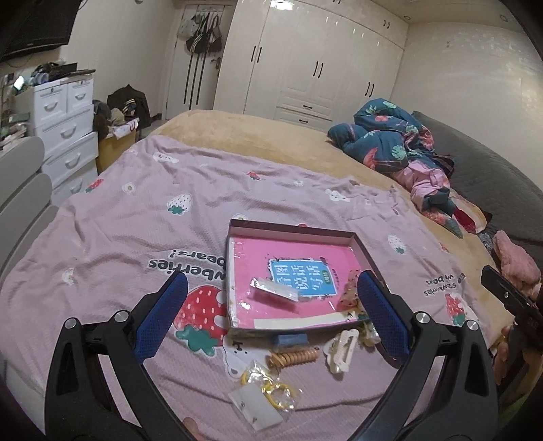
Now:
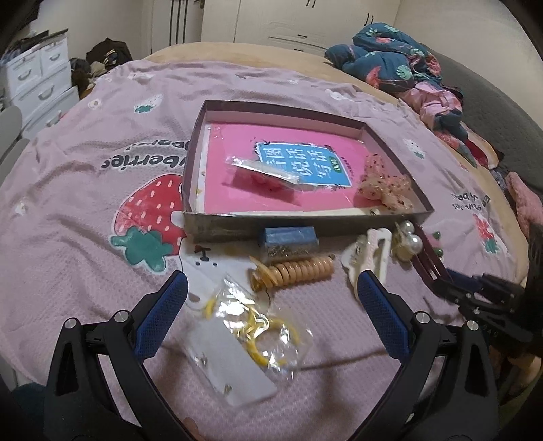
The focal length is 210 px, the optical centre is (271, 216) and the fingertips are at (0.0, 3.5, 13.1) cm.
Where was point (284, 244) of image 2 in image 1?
[288, 344]
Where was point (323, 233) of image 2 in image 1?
[312, 334]
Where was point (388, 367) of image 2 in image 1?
[351, 412]
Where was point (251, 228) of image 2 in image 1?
[268, 333]
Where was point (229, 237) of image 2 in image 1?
[254, 337]
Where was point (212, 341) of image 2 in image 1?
[248, 395]
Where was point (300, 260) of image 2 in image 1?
[297, 352]
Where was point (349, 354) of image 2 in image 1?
[324, 403]
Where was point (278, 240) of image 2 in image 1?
[285, 341]
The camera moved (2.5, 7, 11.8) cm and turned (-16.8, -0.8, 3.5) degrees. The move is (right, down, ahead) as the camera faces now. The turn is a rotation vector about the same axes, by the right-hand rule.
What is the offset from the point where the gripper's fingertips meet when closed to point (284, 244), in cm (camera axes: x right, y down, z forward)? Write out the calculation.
Same point in image 1: (288, 344)
Lens distortion: too large to triangulate
Depth by eye ≈ 15.9 cm
Right of the camera = (x - centre x) * depth / focal length = (284 - 271) * 15.9 / 210 = 1.0 cm
Down from the camera = (y - centre y) * depth / focal length = (244 - 216) * 15.9 / 210 = 2.1 cm
From the fingertips = (right, down, depth) - fingertips = (1.0, 2.1, 15.9) - (0.0, 3.5, 13.1) = (1.0, -1.4, 2.8) cm
Would the fingertips close on that exact spot? no
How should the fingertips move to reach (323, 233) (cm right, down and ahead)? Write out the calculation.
Same point in image 1: (312, 334)
Lens distortion: too large to triangulate
Depth by eye ≈ 19.7 cm
Right of the camera ≈ 5.0 cm
Down from the camera ≈ 1.7 cm
From the fingertips = (right, down, depth) - fingertips = (5.0, 1.7, 19.7) - (0.0, 3.5, 13.1) = (5.0, -1.8, 6.6) cm
Would the fingertips close on that exact spot? no
